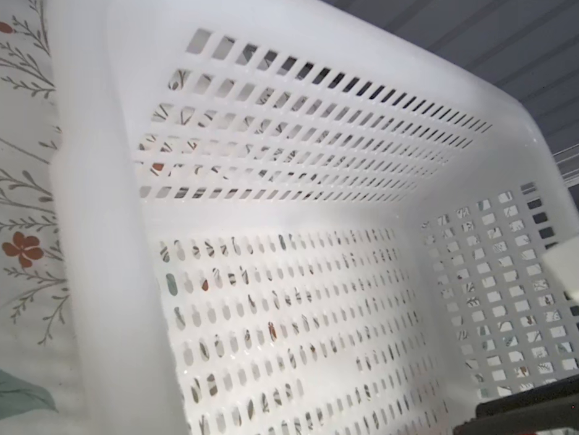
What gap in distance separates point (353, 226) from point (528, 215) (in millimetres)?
115

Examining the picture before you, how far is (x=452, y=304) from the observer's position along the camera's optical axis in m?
0.353

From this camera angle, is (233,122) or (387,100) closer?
(233,122)

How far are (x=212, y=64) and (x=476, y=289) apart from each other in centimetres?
27.8

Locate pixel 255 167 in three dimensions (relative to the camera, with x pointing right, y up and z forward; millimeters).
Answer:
(-19, 22, 208)

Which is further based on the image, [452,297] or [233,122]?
[452,297]

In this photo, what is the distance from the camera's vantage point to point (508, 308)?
333 millimetres

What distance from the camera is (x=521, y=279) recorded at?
1.081ft

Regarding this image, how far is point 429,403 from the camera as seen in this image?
1.045 feet

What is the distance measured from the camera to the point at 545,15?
42.9 centimetres

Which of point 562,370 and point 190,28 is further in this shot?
point 562,370

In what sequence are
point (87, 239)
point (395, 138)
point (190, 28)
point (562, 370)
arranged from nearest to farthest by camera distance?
point (87, 239)
point (190, 28)
point (395, 138)
point (562, 370)

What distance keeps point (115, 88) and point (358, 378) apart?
9.22 inches

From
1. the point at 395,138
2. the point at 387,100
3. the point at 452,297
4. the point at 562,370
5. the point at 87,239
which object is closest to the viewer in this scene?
the point at 87,239

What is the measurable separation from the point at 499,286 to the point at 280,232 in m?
0.175

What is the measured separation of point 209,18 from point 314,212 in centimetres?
16.9

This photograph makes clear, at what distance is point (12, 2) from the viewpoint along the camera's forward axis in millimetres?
188

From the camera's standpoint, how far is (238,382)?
7.96 inches

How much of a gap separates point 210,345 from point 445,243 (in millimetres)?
228

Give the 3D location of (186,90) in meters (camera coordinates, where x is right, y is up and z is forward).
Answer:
(-0.037, 0.041, 0.146)

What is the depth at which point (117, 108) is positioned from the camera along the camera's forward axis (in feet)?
0.287

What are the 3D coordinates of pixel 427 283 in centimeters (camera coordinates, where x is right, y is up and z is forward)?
(10.6, -5.1, 36.2)

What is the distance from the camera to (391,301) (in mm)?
327
